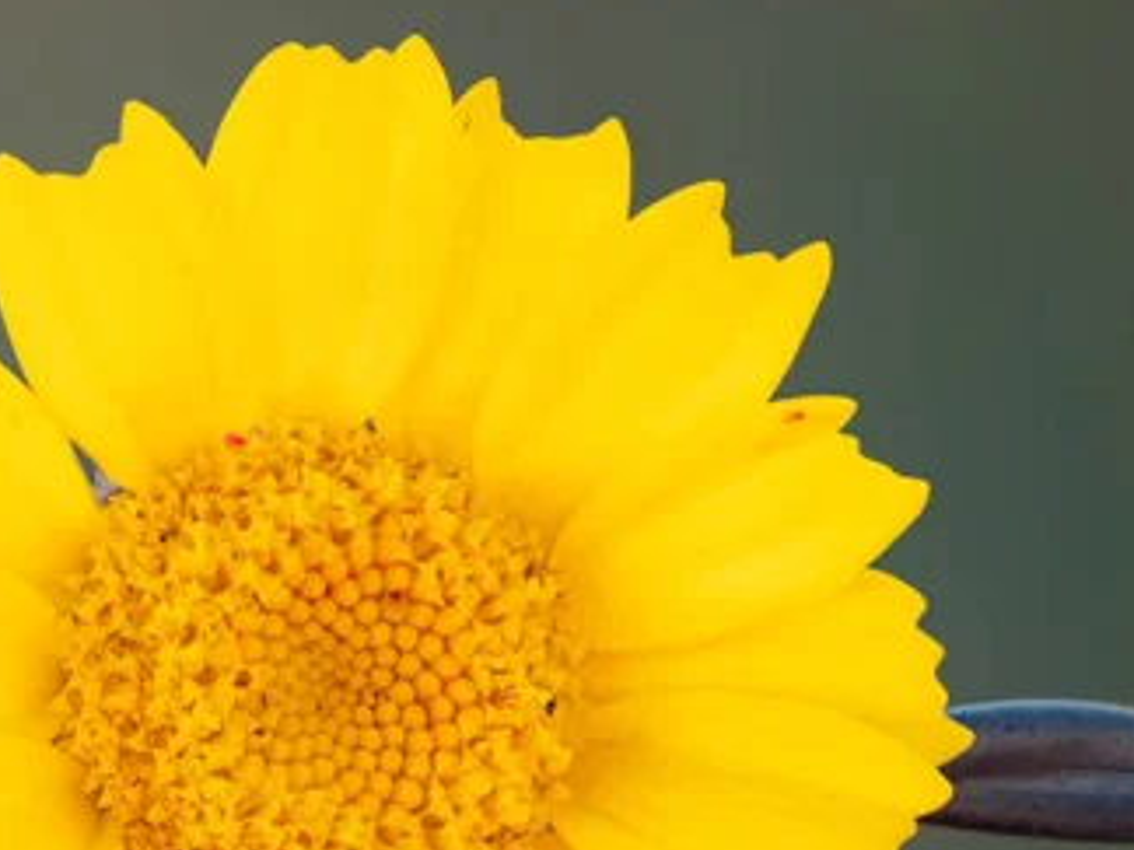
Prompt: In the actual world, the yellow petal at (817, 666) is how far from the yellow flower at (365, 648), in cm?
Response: 1.6

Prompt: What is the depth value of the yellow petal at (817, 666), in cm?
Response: 10.5

